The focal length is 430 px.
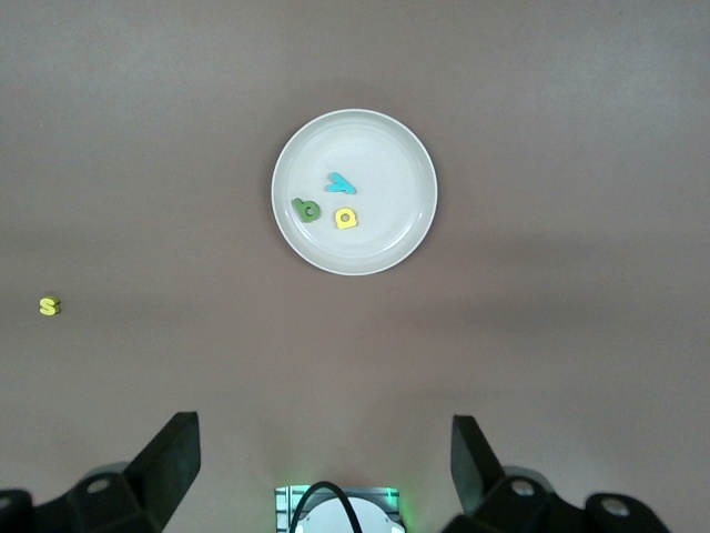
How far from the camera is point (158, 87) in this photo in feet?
1.63

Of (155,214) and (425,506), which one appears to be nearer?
(155,214)

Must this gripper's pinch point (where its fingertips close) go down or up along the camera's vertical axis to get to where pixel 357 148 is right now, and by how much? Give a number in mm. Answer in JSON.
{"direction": "up", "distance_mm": 203}

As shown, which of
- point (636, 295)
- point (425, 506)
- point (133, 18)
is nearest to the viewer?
point (133, 18)

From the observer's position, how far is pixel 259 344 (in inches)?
23.47

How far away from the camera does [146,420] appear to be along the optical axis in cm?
63.1

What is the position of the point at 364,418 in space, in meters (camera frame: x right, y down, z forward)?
(0.010, 0.221, 0.633)

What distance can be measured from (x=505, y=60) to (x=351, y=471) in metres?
0.61

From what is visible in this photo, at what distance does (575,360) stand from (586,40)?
16.22 inches

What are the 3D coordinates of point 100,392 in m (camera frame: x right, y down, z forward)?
(-0.373, 0.180, 0.617)

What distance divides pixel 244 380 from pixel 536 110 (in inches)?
20.54

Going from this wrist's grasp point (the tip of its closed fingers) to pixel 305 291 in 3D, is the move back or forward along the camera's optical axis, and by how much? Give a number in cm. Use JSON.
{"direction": "forward", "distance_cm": 40.9}

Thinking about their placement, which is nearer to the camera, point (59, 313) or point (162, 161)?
point (162, 161)

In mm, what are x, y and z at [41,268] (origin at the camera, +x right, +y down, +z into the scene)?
(-416, 0, 559)

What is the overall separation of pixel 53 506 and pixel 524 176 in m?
0.54

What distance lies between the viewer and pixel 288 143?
0.49 m

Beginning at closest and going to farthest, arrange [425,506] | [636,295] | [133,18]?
[133,18] → [636,295] → [425,506]

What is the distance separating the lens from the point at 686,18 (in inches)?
18.94

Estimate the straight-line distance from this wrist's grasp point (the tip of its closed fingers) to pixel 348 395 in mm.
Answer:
475

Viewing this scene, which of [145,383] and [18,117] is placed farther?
[145,383]

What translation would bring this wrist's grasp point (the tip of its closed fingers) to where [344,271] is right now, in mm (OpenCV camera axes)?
(-6, -56, 382)

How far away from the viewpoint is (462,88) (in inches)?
19.67

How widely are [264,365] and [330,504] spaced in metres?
0.25

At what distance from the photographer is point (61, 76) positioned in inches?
19.32

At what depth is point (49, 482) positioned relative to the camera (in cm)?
66.2

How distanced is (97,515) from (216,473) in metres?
0.65

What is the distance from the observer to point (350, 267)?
54.8 cm
